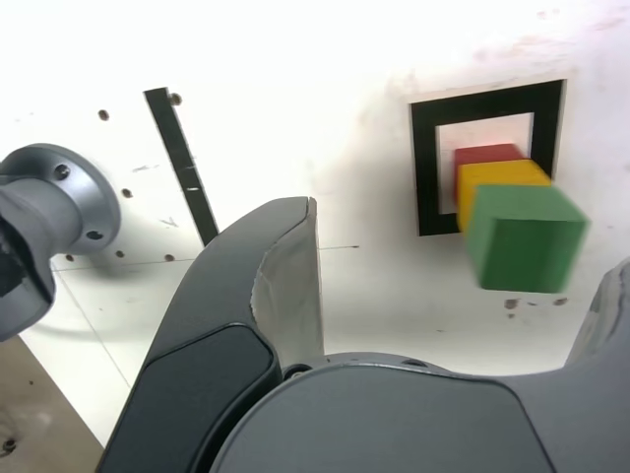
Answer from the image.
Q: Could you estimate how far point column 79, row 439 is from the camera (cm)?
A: 200.4 centimeters
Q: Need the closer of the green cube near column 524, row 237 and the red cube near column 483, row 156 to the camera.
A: the green cube
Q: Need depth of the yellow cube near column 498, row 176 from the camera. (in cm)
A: 21.5 centimeters
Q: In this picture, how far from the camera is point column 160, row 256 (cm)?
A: 36.5 centimeters
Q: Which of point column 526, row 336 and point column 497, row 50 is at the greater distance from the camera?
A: point column 526, row 336
